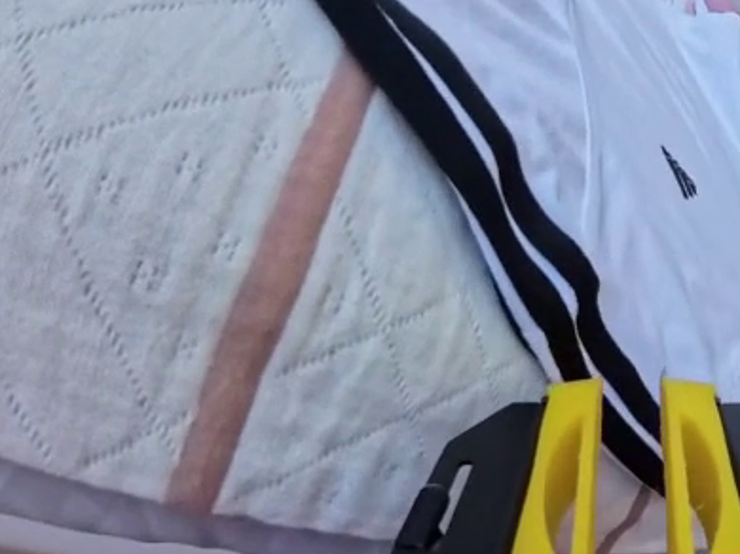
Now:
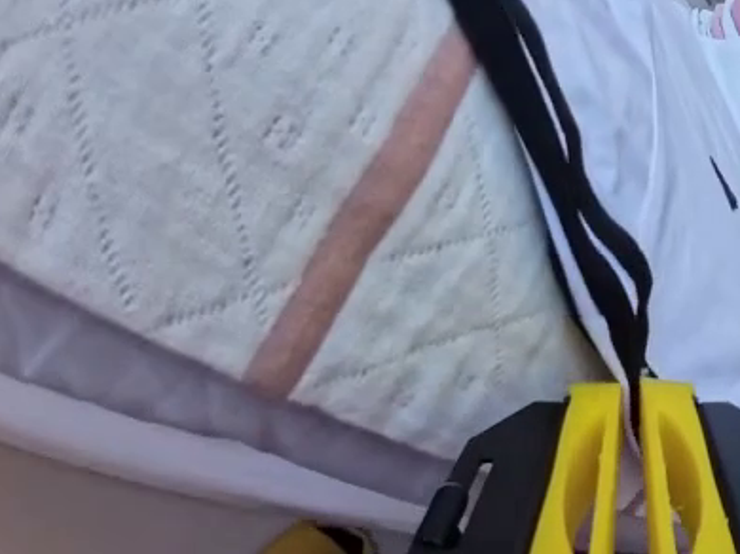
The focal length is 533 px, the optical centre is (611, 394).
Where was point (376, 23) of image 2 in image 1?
[227, 135]
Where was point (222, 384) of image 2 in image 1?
[150, 505]
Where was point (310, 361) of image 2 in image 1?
[224, 479]
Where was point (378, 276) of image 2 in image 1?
[275, 392]
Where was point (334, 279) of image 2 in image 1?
[230, 404]
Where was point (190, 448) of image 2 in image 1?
[146, 549]
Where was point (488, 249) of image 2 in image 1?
[385, 345]
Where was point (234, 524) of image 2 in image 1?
out of view
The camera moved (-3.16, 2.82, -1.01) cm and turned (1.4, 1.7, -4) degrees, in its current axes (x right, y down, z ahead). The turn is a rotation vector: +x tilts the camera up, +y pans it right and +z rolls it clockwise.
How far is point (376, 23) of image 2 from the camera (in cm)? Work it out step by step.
In image 1: (227, 135)
Lens distortion: too large to triangulate
Depth by eye ~ 11.0 cm
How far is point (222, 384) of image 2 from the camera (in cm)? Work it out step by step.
In image 1: (150, 505)
Lens distortion: too large to triangulate
Depth by eye ~ 12.4 cm
